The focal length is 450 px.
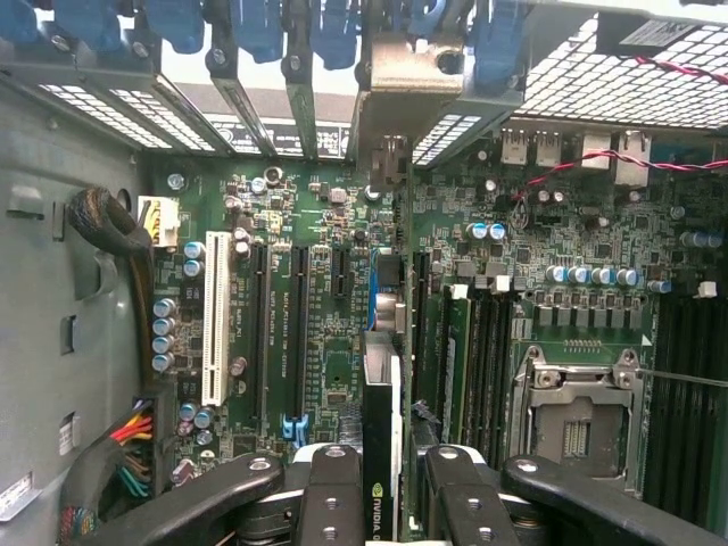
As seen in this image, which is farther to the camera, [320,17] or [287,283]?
[287,283]

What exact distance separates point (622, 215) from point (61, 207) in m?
0.267

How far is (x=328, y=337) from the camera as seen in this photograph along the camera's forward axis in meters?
0.237

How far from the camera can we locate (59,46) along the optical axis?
11.6 centimetres

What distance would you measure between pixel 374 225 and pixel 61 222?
0.451 feet

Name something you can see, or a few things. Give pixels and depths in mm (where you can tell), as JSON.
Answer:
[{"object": "gpu", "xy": [383, 445]}, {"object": "motherboard", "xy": [308, 330], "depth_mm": 236}]

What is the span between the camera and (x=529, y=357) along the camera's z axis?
0.739 ft

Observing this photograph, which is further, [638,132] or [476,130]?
[638,132]

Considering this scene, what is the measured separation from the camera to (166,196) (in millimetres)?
226

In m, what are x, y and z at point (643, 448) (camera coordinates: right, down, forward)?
(0.161, 0.098, 0.254)

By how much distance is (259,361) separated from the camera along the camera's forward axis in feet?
0.761

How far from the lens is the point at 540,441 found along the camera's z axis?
0.246 meters

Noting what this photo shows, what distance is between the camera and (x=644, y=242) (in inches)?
9.72

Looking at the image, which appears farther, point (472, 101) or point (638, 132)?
point (638, 132)

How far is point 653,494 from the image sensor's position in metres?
0.255

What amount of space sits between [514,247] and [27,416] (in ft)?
0.736

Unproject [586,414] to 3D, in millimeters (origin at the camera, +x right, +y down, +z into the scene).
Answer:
(125, 76, 248)

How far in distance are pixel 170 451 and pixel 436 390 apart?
14.0 centimetres
